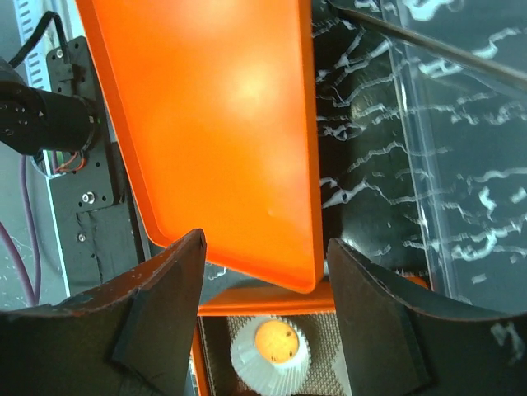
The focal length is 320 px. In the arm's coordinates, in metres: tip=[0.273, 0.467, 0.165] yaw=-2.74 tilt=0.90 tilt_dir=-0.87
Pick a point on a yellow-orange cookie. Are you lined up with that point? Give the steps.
Yellow-orange cookie: pixel (277, 338)
Where the gripper would land, going straight down: (308, 224)
Gap right in the image ≈ -0.040 m
Gap up in the image ≈ -0.112 m
Image right, in the arm's axes = (cos(yaw), sin(yaw)) = (cos(-2.74), sin(-2.74)) = (-0.920, -0.391)
Image up, in the arm's axes = (-sin(yaw), cos(yaw)) = (0.391, -0.920)
Move = gap right × image right + gap up × image up = -0.040 × (-0.920, -0.391) + (-0.112) × (0.391, -0.920) = (-0.007, 0.119) m
Target = tip + move = (0.273, 0.467) + (-0.007, 0.119) = (0.266, 0.586) m
Length of the move = √((-0.007)² + 0.119²) = 0.119 m
Lined up (within 0.02 m)? 0.119 ≥ 0.02, so no
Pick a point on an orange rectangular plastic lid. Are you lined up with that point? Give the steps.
Orange rectangular plastic lid: pixel (207, 82)
Where the gripper would land, going straight down: (308, 224)
Gap right in the image ≈ -0.075 m
Gap up in the image ≈ 0.109 m
Image right, in the arm's axes = (cos(yaw), sin(yaw)) = (cos(-2.74), sin(-2.74)) = (-0.920, -0.391)
Image up, in the arm's axes = (-sin(yaw), cos(yaw)) = (0.391, -0.920)
Move = gap right × image right + gap up × image up = -0.075 × (-0.920, -0.391) + 0.109 × (0.391, -0.920) = (0.112, -0.071) m
Target = tip + move = (0.273, 0.467) + (0.112, -0.071) = (0.385, 0.396) m
Length of the move = √(0.112² + (-0.071)²) = 0.133 m
Lined up (within 0.02 m)? 0.133 ≥ 0.02, so no
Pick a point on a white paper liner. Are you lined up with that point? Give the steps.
White paper liner: pixel (268, 379)
Where the gripper would land, going straight down: (308, 224)
Gap right in the image ≈ -0.046 m
Gap up in the image ≈ -0.146 m
Image right, in the arm's axes = (cos(yaw), sin(yaw)) = (cos(-2.74), sin(-2.74)) = (-0.920, -0.391)
Image up, in the arm's axes = (-sin(yaw), cos(yaw)) = (0.391, -0.920)
Move = gap right × image right + gap up × image up = -0.046 × (-0.920, -0.391) + (-0.146) × (0.391, -0.920) = (-0.015, 0.152) m
Target = tip + move = (0.273, 0.467) + (-0.015, 0.152) = (0.258, 0.619) m
Length of the move = √((-0.015)² + 0.152²) = 0.153 m
Lined up (within 0.02 m)? 0.153 ≥ 0.02, so no
